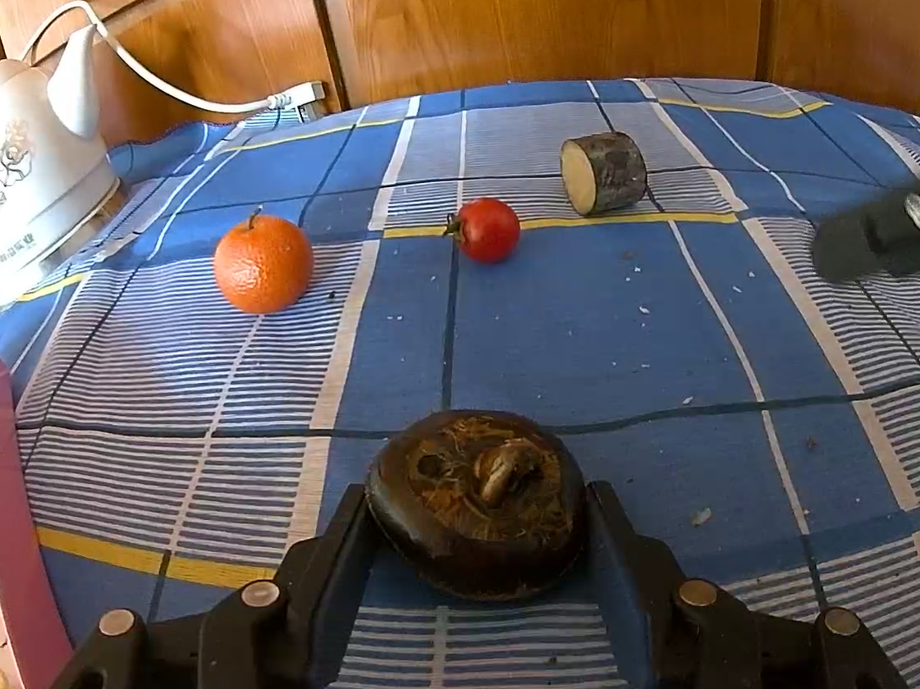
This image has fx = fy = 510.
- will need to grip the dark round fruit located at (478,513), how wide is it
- My estimate is 46 millimetres.
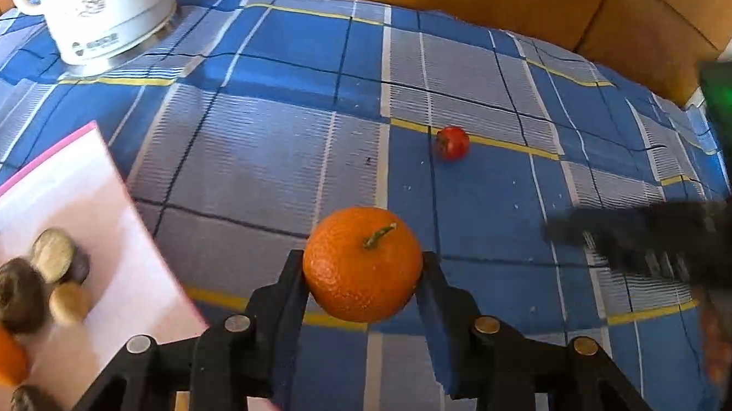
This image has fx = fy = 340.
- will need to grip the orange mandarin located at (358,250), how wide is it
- My estimate is 38 millimetres.
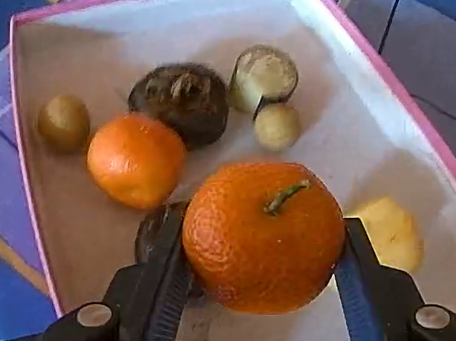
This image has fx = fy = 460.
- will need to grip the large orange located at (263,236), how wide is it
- My estimate is 38 millimetres.
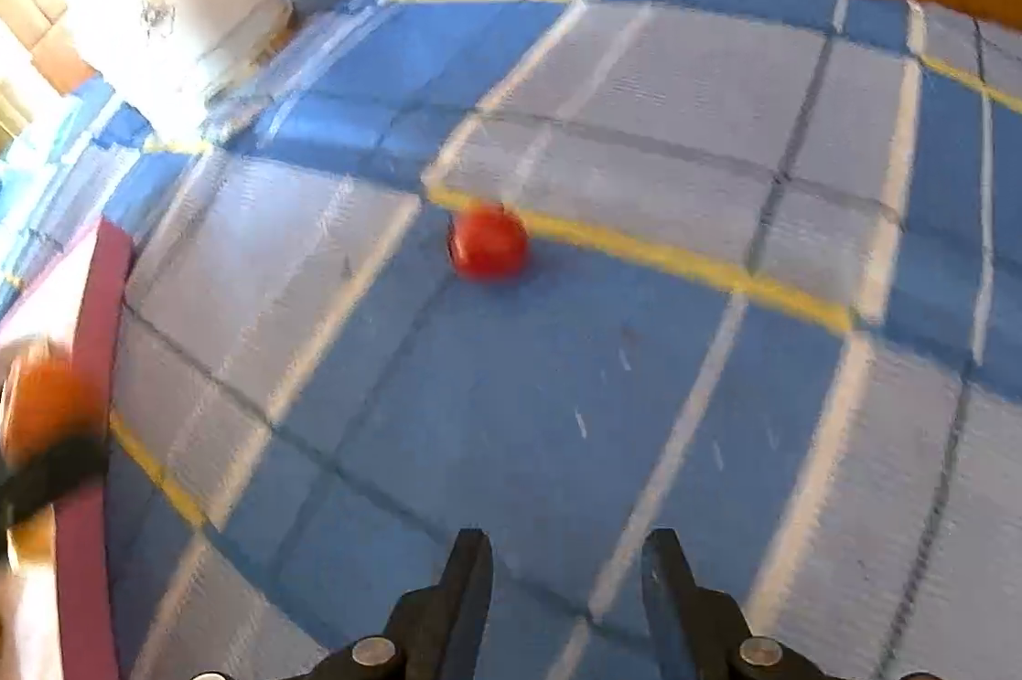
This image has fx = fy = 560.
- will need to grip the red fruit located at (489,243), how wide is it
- My estimate is 27 millimetres.
